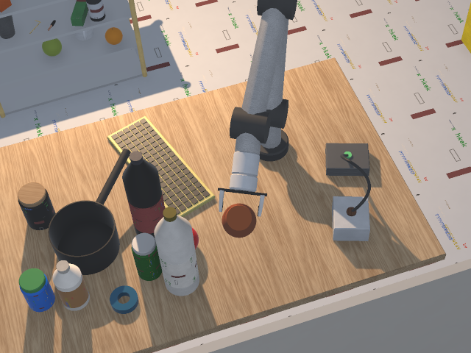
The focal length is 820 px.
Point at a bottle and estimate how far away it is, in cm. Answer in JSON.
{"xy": [143, 193], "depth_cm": 196.9}
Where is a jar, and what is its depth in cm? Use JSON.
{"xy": [36, 205], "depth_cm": 208.8}
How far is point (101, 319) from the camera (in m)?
2.015
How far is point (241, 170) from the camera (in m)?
1.955
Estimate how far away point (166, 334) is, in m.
1.984
